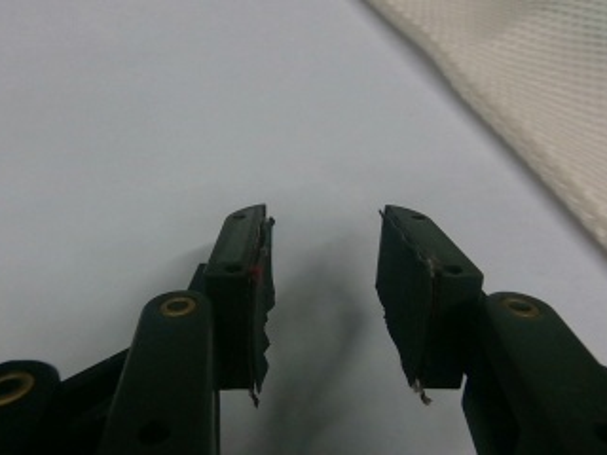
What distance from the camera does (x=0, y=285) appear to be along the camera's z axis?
11.6 cm

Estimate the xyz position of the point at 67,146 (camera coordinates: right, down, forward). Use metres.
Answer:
(-0.086, -0.029, 0.145)

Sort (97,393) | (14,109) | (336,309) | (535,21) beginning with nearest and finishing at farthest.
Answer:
(97,393)
(336,309)
(14,109)
(535,21)

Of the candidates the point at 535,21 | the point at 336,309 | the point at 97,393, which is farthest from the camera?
the point at 535,21

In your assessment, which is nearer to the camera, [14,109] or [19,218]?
[19,218]

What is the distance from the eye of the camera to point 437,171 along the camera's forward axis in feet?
0.490

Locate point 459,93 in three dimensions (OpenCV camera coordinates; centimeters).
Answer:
(6.3, -5.4, 16.7)

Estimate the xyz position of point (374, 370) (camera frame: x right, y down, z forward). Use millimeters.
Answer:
(19, 38, 111)

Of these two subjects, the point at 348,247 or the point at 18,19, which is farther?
the point at 18,19

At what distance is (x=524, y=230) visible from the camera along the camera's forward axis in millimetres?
138

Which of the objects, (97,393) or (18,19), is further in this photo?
(18,19)

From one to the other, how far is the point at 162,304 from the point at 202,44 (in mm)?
147

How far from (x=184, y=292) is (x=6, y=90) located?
5.75 inches

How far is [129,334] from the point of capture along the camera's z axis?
0.365 feet

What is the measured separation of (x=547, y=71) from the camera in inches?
6.63

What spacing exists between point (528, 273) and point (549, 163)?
44 mm

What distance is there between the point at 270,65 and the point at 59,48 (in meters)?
0.093

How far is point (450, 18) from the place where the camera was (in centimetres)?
18.3

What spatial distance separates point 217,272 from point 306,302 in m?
0.052

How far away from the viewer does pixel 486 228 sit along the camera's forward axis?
5.41 inches

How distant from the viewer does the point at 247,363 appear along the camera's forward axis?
0.242 ft

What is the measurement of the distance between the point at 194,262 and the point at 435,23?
0.145 m

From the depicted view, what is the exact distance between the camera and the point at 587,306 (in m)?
0.125
